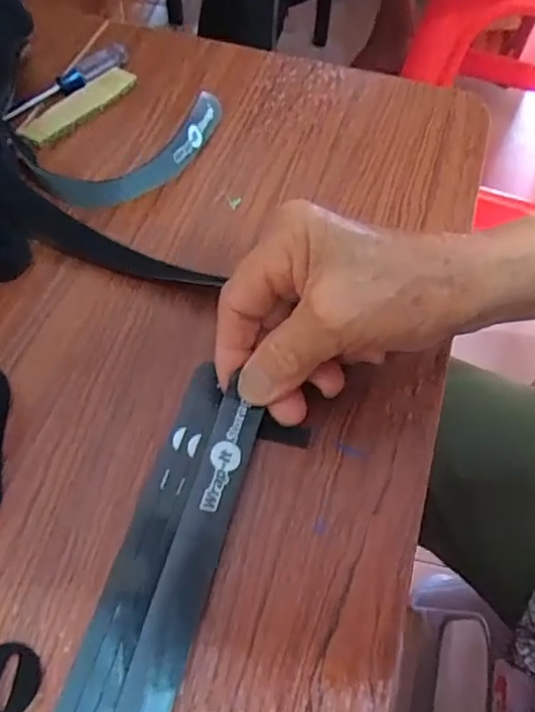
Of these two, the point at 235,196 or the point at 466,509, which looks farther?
the point at 466,509

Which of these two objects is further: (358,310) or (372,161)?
(372,161)

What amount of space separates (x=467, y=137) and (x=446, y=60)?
21.16 inches

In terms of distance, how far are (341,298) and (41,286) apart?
17.6cm

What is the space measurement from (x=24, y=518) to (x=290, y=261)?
0.508 ft

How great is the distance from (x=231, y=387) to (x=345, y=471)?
0.063 meters

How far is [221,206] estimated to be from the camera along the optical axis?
34.6 centimetres

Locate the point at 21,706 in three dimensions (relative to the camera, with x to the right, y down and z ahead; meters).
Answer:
(-0.089, 0.126, 0.207)

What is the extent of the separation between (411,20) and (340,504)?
3.470 ft

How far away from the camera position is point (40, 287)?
0.311 meters

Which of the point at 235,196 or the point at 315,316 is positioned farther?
the point at 235,196

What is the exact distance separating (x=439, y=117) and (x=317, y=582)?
1.000 ft

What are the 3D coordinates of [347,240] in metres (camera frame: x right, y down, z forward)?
(0.031, -0.045, 0.226)

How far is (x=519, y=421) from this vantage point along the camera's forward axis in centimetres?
39.1

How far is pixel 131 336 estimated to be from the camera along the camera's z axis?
0.961 feet

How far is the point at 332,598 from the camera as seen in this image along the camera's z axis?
0.235m

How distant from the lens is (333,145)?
1.231 ft

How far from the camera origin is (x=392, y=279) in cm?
22.1

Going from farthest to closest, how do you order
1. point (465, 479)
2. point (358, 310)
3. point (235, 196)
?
point (465, 479) → point (235, 196) → point (358, 310)

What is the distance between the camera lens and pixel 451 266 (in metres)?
0.223

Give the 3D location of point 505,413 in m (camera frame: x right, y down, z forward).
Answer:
(0.158, 0.038, 0.393)

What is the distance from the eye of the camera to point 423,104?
39.4cm

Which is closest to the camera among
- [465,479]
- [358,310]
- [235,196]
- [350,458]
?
[358,310]
